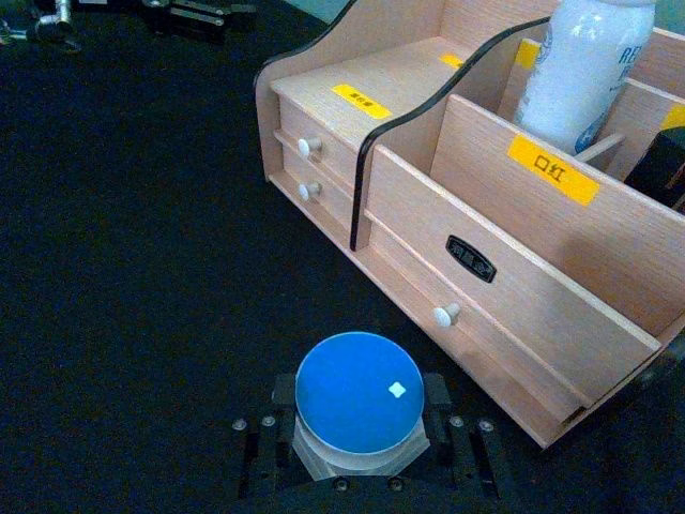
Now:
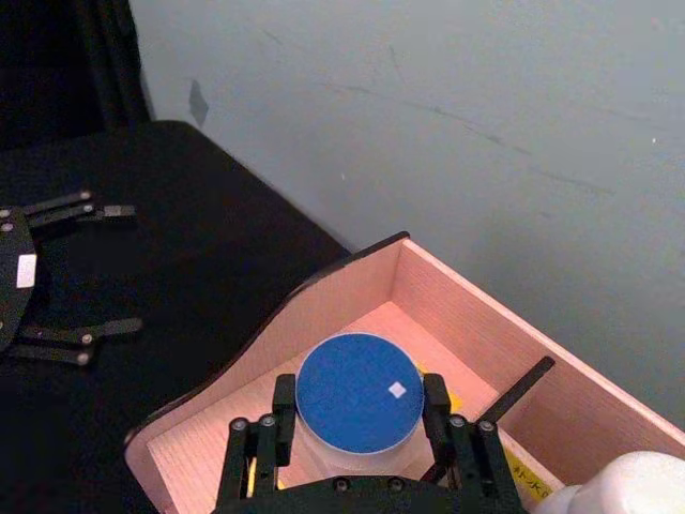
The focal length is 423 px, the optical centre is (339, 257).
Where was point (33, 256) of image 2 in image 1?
out of view
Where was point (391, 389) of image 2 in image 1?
moved
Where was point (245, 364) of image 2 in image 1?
[336, 38]
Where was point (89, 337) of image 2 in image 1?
[221, 12]
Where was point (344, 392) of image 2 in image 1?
moved
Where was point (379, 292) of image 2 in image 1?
[431, 20]
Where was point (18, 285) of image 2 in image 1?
out of view
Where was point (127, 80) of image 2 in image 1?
out of view
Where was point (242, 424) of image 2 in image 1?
on the gripper
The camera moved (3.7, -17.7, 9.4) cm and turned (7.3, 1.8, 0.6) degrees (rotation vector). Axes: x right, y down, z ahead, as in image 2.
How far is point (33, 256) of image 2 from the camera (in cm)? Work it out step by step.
In image 1: out of view, so can't triangulate
Depth by eye ≈ 23.2 cm
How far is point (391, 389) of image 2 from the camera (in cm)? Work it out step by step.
In image 1: it moved, so can't triangulate
Depth by eye ≈ 15.4 cm
